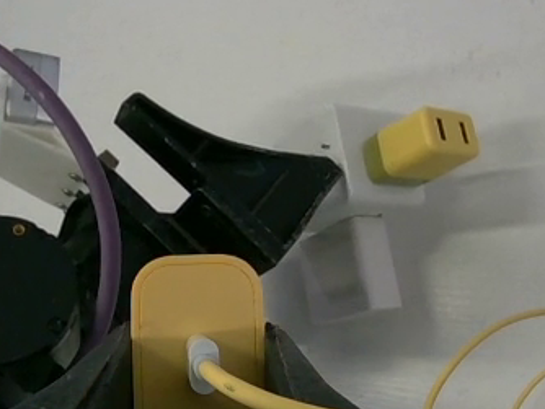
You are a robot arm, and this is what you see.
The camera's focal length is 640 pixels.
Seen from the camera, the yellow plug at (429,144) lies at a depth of 32.2 cm.
